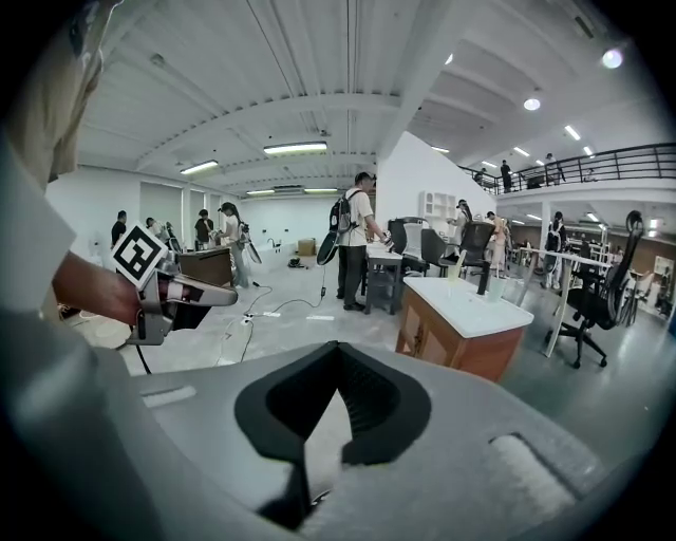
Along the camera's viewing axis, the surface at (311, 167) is 3.91 metres out.
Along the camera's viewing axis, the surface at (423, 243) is 1.84 metres out.
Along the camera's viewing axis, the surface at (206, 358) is 1.05 metres out.
